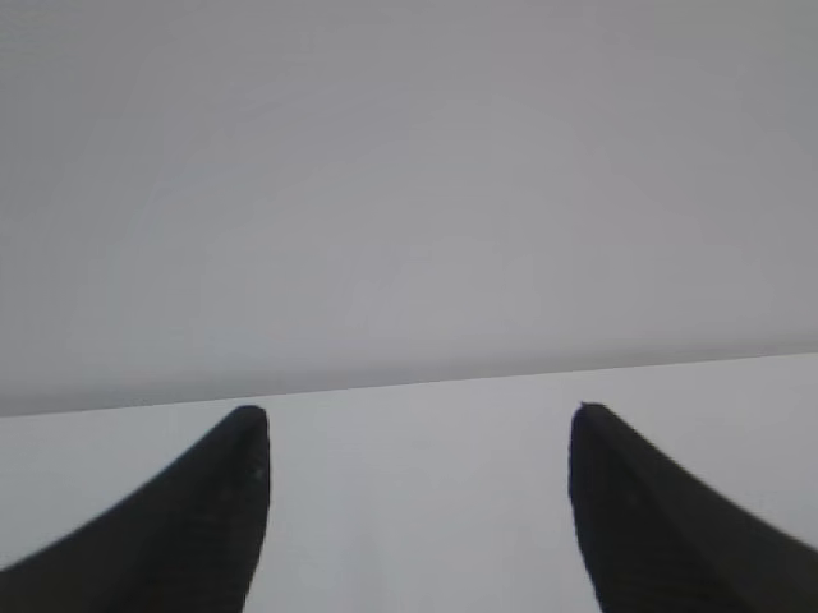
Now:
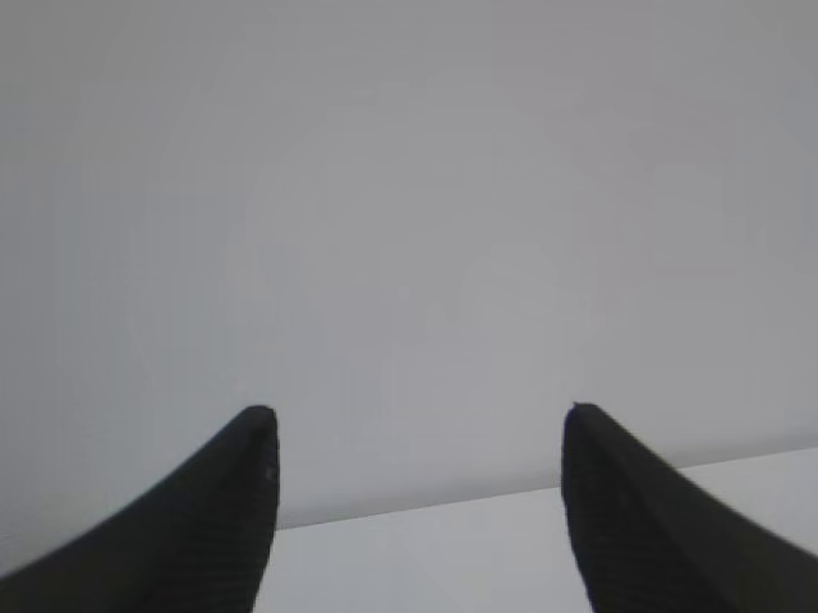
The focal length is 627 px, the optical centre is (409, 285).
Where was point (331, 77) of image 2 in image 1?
out of view
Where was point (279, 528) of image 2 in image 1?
[132, 403]
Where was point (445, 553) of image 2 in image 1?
[352, 437]
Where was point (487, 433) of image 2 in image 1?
[419, 296]
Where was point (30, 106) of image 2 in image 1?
out of view
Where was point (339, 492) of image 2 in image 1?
[218, 360]
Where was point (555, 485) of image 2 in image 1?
[495, 373]
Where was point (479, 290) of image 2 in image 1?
[430, 83]
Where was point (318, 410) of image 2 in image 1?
[193, 240]
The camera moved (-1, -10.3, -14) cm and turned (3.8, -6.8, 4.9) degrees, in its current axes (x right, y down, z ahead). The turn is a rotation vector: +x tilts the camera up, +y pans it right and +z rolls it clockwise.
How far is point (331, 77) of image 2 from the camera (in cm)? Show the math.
In image 1: out of view, so can't triangulate
Depth ≈ 44.9 cm
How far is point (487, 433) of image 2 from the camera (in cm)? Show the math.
In image 1: (419, 296)
Lens distortion: small
Corrected for the turn = (419, 296) rotated by (-3.8, 6.8, -4.9) degrees = (497, 334)
Parallax in y = 334 − 433 = -99 px
Pixels from centre = 334 − 285 = 49 px
Depth = (focal length × move down − pixels from centre × move ahead) ÷ parallax = (627 × (-10.3) − 49 × (-14)) ÷ (-99) = (-6458.1 − (-686)) ÷ (-99) = -5772.1 ÷ (-99) = 58.3 cm
